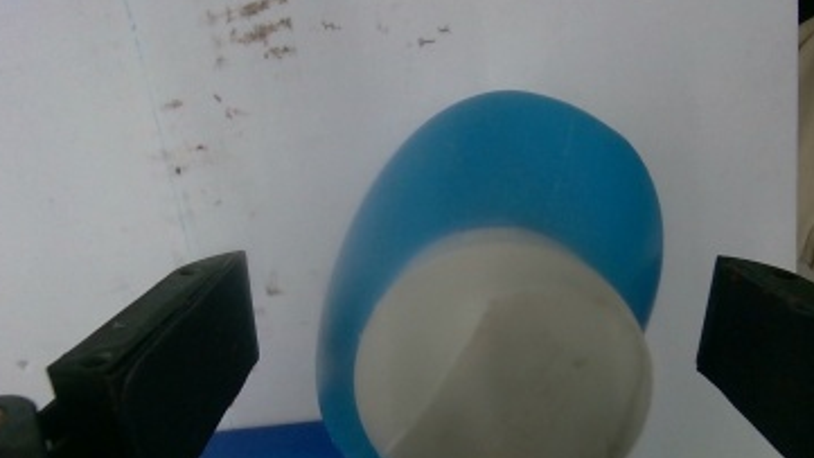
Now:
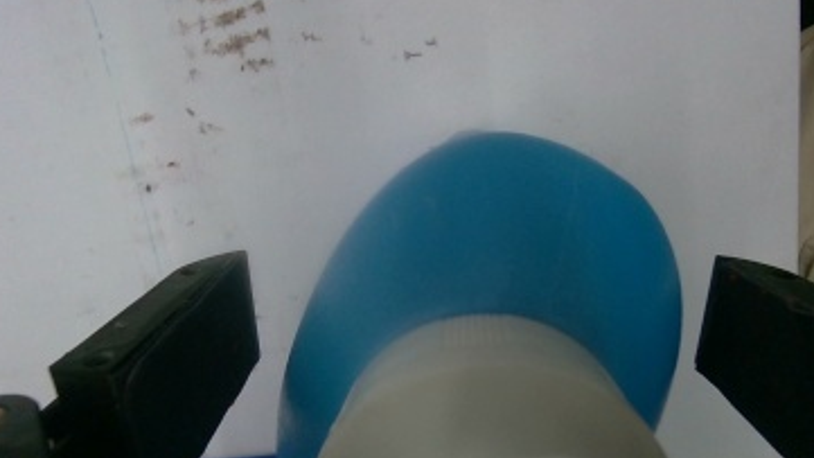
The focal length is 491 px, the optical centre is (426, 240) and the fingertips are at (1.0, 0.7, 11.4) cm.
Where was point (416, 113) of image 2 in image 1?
[429, 97]
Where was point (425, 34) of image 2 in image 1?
[438, 22]
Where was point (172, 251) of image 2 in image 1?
[200, 230]
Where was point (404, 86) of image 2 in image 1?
[418, 71]
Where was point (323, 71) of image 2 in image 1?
[342, 57]
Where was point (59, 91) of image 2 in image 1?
[96, 80]
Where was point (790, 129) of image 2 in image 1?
[790, 108]
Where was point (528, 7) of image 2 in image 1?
out of view
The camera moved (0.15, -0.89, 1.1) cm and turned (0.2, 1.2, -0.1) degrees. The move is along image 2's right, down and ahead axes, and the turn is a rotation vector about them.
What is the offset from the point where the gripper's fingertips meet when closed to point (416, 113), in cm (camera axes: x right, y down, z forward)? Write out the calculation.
Match in image 1: (429, 97)
Lens distortion: small, but there's too little parallax to triangulate reliably
Depth ≈ 20.0 cm
Right of the camera = (x - centre x) * depth / focal length = (416 - 426) * 20.0 / 491 = -0.4 cm
Down from the camera = (y - centre y) * depth / focal length = (113 - 240) * 20.0 / 491 = -5.2 cm
From the fingertips = (right, down, depth) - fingertips = (-0.4, -5.2, 20.0) - (1.0, 0.7, 11.4) = (-1.4, -5.9, 8.6) cm
Between the fingers? no
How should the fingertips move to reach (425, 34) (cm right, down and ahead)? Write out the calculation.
Match in image 1: (438, 22)
Lens distortion: small
Corrected for the turn = (438, 22) rotated by (-0.2, -1.2, 0.1) degrees = (428, 24)
Parallax in y = 24 - 34 = -10 px
Pixels from centre = 24 - 240 = -216 px
Depth = (focal length * move down - pixels from centre * move ahead) / parallax = (491 * (-0.89) - (-216) * 1.1) / (-10) = (-436.99 - (-237.6)) / (-10) = -199.39 / (-10) = 19.9 cm
Right of the camera = (x - centre x) * depth / focal length = (425 - 426) * 19.9 / 491 = 0.0 cm
Down from the camera = (y - centre y) * depth / focal length = (34 - 240) * 19.9 / 491 = -8.3 cm
From the fingertips = (right, down, depth) - fingertips = (0.0, -8.3, 19.9) - (1.0, 0.7, 11.4) = (-1.0, -9.0, 8.5) cm
Between the fingers? no
